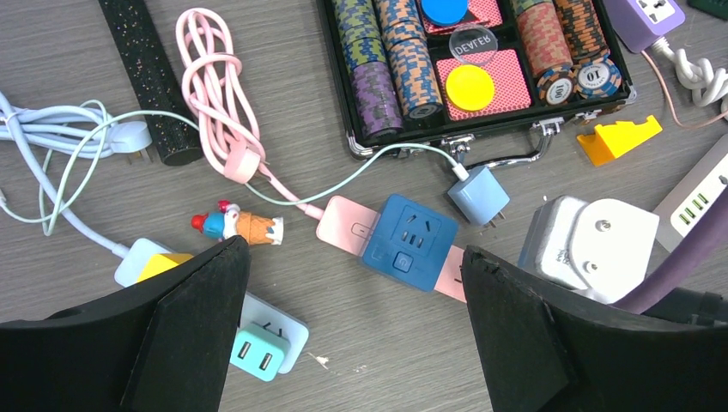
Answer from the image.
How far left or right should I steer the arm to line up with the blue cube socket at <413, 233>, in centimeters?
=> 4.1 centimetres to the right
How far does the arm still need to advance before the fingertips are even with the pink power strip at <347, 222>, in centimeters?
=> 12.6 centimetres
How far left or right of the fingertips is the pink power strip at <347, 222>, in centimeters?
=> 1.2 centimetres to the left
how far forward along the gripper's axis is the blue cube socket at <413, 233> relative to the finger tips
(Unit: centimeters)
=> 8.4 centimetres
